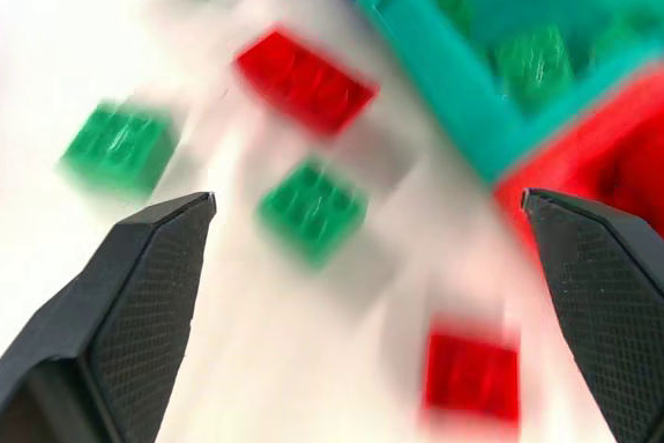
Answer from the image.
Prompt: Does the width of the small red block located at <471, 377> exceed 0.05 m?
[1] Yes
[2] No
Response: 2

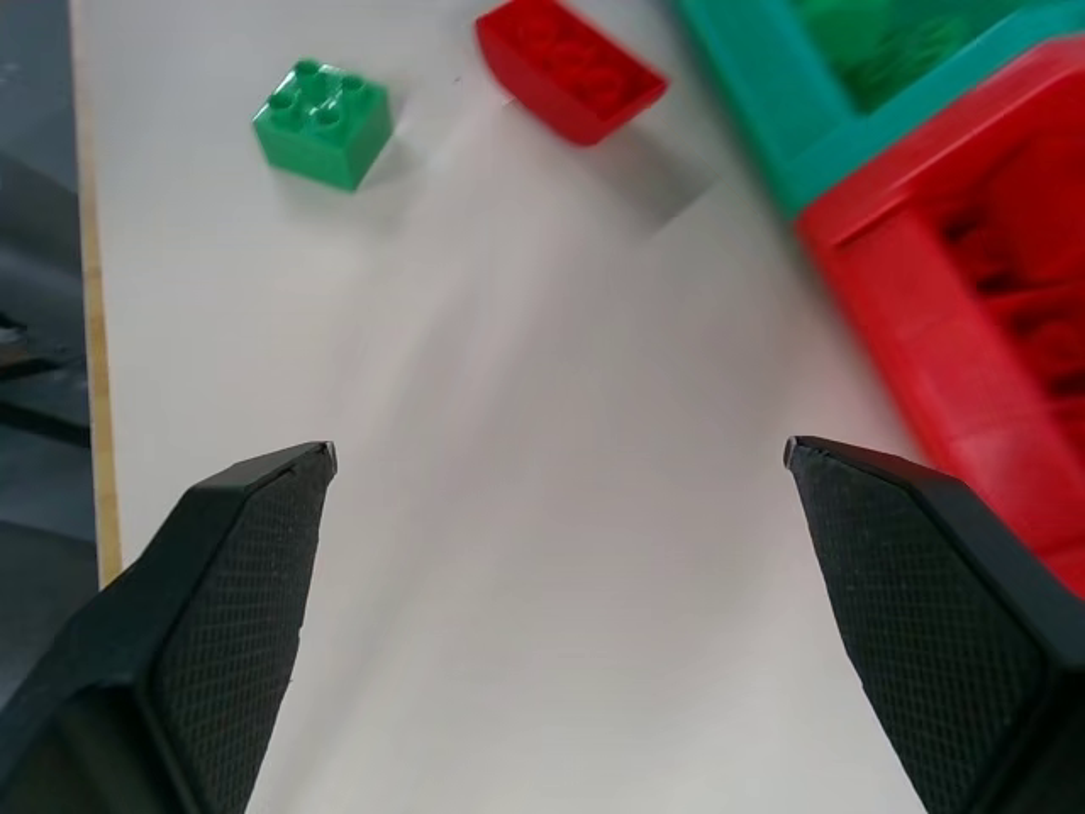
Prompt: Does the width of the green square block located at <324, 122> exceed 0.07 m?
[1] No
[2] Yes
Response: 1

